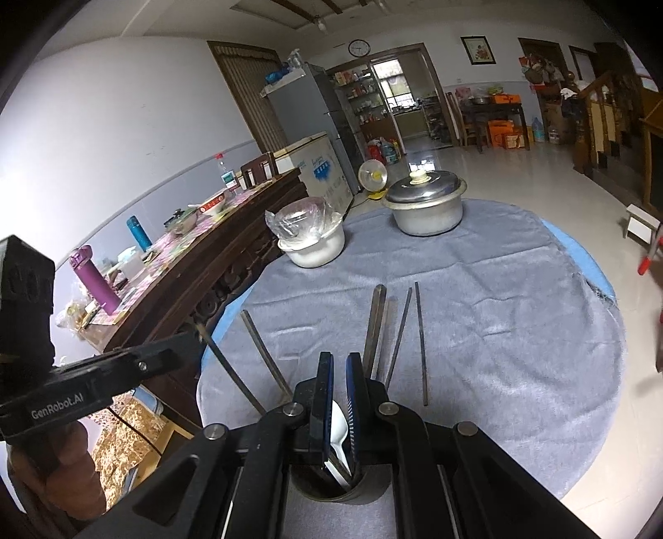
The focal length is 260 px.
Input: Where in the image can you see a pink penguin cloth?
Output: The camera can't see the pink penguin cloth from here.
Input: What depth does the camera see the surface at (327, 246) at? Round it. Answer in a sentence.
Output: Looking through the camera, the surface at (327, 246) is about 62 cm away.
Input: Point to any cup, then give the depth in centimeters.
Output: (327, 489), 20 cm
